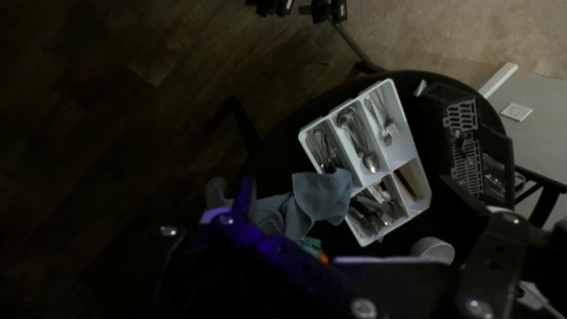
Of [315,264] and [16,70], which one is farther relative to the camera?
[16,70]

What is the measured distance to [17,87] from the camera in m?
1.13

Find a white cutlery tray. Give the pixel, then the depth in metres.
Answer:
(389,164), 0.902 metres

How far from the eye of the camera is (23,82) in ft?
3.70

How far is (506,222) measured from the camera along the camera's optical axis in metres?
0.12

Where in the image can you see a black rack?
(465, 141)

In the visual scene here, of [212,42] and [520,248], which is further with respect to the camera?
[212,42]

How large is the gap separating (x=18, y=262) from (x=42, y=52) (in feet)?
3.00

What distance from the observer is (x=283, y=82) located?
1.37m

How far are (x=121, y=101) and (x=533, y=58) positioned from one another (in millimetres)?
1939

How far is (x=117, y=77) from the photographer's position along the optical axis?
120.1cm

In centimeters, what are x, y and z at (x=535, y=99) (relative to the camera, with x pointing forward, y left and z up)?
(143.9, -110.6, 27.0)

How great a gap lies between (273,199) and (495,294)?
0.78 metres

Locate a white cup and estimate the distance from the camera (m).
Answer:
(433, 250), 1.206 m

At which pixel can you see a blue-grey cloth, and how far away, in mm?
(320, 195), 888 mm

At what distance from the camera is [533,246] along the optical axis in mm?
112

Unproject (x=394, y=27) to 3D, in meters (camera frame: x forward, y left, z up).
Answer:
(1.396, -0.467, 0.571)

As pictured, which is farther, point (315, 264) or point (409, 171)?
point (409, 171)

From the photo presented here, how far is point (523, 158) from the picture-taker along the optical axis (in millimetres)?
1261

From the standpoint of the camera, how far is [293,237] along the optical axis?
36.46 inches

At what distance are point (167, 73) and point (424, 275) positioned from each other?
129.8cm
